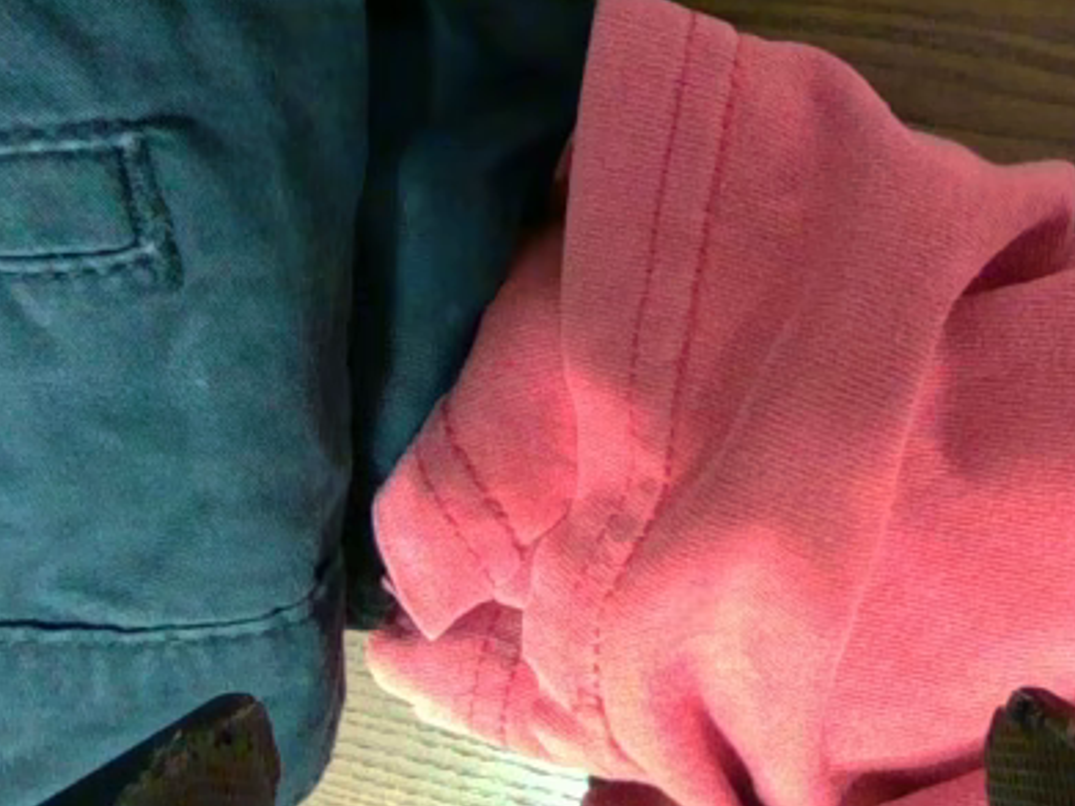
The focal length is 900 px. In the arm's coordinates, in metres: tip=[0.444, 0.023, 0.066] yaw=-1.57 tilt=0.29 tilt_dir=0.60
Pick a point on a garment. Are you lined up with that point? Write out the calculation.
Garment: at (56, 103)
Where the gripper would land: (661, 626)
Gap right in the image: about -0.056 m
Gap up in the image: about 0.065 m
Image right, in the arm's axes = (cos(yaw), sin(yaw)) = (cos(-1.57), sin(-1.57)) = (0.001, -1.000)
Image up, in the arm's axes = (-sin(yaw), cos(yaw)) = (1.000, 0.001)
Move = gap right * image right + gap up * image up = -0.056 * (0.001, -1.000) + 0.065 * (1.000, 0.001) = (0.065, 0.056) m
New position = tip + move = (0.444, 0.023) + (0.065, 0.056) = (0.509, 0.079) m
Distance to move = sqrt(0.065^2 + 0.056^2) = 0.086 m
Lined up (within 0.02 m)? 0.086 >= 0.02, so no
